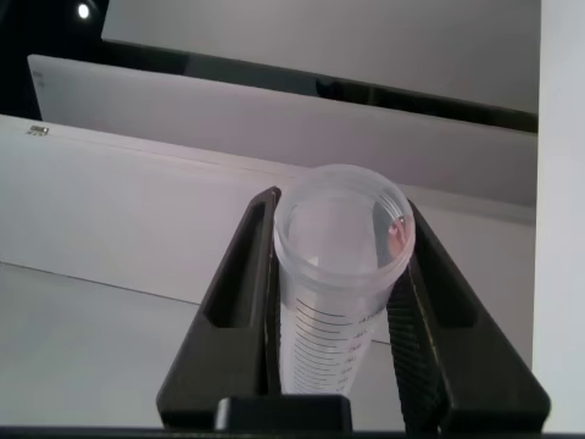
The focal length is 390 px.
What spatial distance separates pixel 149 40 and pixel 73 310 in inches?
37.84

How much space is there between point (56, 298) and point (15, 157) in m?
0.414

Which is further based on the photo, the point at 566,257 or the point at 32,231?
the point at 32,231

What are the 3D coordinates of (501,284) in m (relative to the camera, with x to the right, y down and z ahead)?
(0.461, 0.144, 0.868)

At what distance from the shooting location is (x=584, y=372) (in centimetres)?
24.4

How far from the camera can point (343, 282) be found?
8.6 centimetres

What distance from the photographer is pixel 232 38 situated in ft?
4.611

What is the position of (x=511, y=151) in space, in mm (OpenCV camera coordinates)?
(551, -170, 989)

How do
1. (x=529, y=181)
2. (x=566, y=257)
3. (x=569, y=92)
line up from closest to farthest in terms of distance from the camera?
(x=566, y=257) → (x=569, y=92) → (x=529, y=181)

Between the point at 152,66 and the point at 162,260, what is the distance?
33.55 inches

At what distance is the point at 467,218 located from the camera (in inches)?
31.91

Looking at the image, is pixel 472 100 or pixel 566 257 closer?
pixel 566 257

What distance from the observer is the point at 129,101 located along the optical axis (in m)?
1.082

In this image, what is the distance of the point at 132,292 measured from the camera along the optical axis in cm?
110.9

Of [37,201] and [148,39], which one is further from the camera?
[148,39]

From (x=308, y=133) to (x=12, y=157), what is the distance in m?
0.731

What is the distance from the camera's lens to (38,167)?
0.943 meters

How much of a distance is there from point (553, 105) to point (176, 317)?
0.988 m

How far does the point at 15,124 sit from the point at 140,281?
48.8 cm

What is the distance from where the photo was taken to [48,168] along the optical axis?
3.085ft

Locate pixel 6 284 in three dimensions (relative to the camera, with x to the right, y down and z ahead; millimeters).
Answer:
(-837, 191, 1140)

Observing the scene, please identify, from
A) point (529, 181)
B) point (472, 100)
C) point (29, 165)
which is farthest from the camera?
point (472, 100)

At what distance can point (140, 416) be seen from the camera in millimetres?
1021
